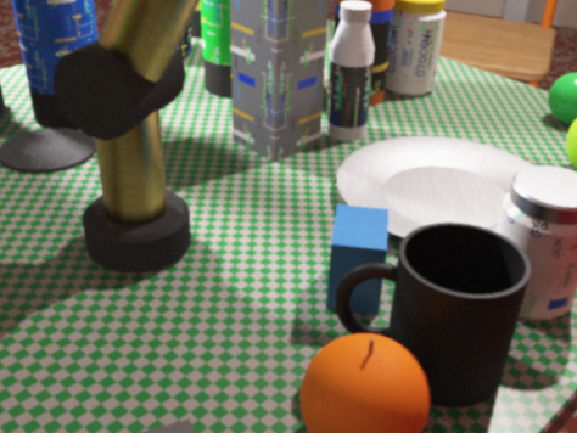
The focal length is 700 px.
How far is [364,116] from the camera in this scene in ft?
2.45

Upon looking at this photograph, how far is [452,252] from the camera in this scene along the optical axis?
46.3cm

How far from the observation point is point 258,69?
67.3 cm

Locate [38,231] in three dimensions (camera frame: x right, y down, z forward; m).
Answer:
(-0.206, 0.013, 0.590)

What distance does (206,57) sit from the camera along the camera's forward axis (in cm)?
83.1

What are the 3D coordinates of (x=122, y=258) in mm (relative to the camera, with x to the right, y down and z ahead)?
(-125, 32, 533)

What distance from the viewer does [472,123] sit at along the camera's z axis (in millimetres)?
802

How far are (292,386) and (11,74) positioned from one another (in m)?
0.61

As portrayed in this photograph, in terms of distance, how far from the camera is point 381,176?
0.68 meters

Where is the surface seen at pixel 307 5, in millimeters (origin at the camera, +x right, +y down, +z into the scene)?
(18, -193, 648)

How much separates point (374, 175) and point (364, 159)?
0.084 ft

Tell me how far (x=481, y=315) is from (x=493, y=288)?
0.07 m

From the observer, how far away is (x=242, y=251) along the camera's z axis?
1.883 feet

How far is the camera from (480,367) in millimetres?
418

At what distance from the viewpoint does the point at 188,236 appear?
562 millimetres

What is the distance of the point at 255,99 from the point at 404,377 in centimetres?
39.2

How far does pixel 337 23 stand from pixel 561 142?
0.28 metres

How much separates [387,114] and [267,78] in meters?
0.20
